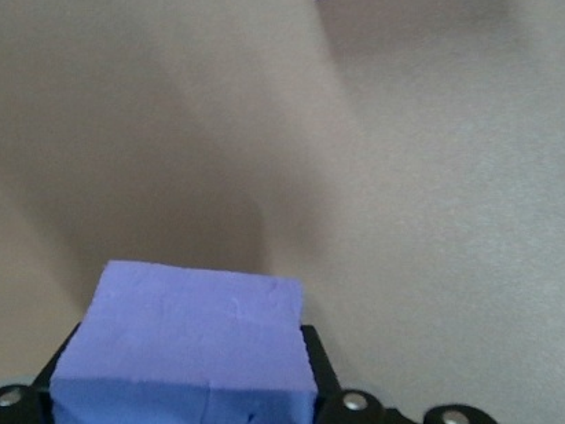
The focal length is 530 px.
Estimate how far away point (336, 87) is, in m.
0.183
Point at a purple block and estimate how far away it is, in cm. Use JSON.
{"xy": [184, 387], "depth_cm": 11.9}
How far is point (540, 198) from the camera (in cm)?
17.7
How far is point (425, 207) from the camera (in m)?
0.185
